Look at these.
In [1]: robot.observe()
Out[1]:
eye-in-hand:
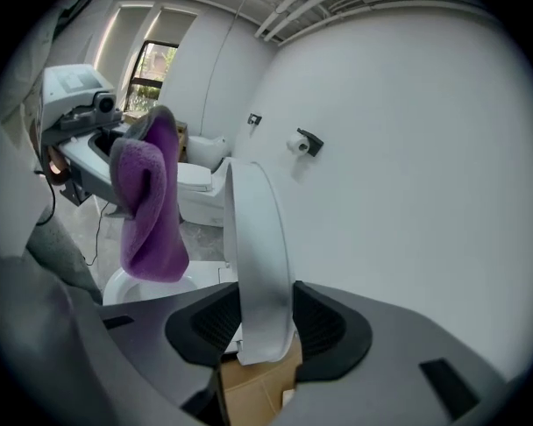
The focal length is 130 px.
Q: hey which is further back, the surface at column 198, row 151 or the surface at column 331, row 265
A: surface at column 198, row 151
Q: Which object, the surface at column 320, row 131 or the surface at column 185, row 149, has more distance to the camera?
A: surface at column 185, row 149
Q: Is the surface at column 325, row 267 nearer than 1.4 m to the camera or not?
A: yes
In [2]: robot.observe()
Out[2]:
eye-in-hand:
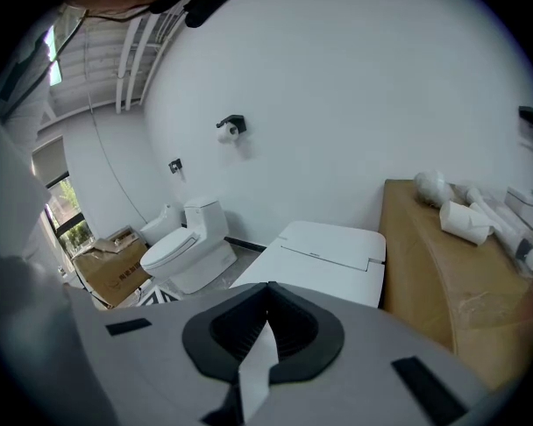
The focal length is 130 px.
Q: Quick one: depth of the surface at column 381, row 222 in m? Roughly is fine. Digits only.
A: 0.48
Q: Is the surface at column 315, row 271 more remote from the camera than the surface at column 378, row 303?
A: yes
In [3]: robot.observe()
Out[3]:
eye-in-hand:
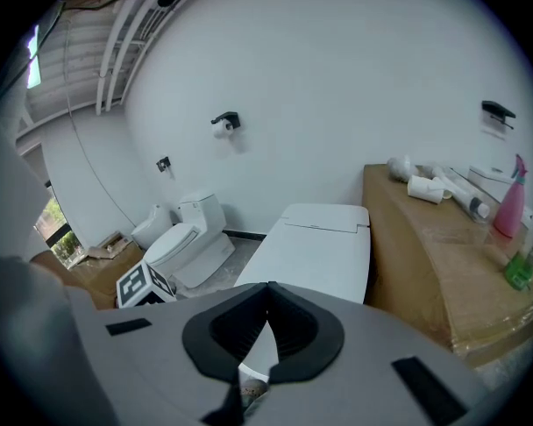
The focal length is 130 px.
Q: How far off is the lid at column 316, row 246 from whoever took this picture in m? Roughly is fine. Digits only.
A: 0.43
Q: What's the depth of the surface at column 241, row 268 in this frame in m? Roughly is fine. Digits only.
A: 1.04
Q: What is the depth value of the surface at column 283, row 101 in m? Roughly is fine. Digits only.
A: 0.61
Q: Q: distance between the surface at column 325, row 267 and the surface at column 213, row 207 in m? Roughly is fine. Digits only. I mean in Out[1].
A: 1.03
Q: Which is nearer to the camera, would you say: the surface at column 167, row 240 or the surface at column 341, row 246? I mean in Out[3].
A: surface at column 341, row 246
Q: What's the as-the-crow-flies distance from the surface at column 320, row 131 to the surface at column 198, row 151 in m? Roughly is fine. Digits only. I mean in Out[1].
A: 1.85
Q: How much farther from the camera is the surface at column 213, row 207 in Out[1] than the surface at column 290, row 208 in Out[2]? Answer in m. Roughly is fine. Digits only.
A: 0.35
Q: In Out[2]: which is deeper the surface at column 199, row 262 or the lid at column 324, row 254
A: surface at column 199, row 262
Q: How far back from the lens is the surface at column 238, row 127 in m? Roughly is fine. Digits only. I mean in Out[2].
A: 0.73
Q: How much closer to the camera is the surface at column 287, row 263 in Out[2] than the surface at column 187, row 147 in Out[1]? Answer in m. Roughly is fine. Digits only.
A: 1.41
